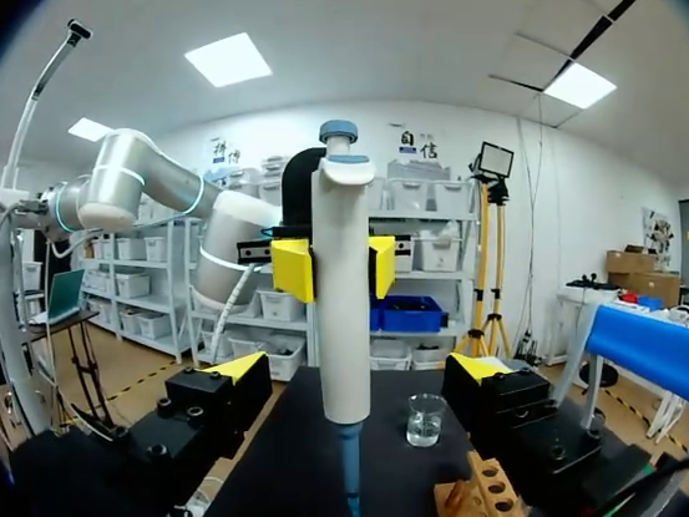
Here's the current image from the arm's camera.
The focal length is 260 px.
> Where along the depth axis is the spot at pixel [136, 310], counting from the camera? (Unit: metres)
2.36
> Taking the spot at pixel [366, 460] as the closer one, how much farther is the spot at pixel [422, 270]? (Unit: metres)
1.43
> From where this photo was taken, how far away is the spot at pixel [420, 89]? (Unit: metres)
2.03
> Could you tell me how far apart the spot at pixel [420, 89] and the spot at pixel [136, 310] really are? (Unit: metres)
3.89
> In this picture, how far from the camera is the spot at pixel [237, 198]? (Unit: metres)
0.34
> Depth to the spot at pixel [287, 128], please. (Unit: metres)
2.43
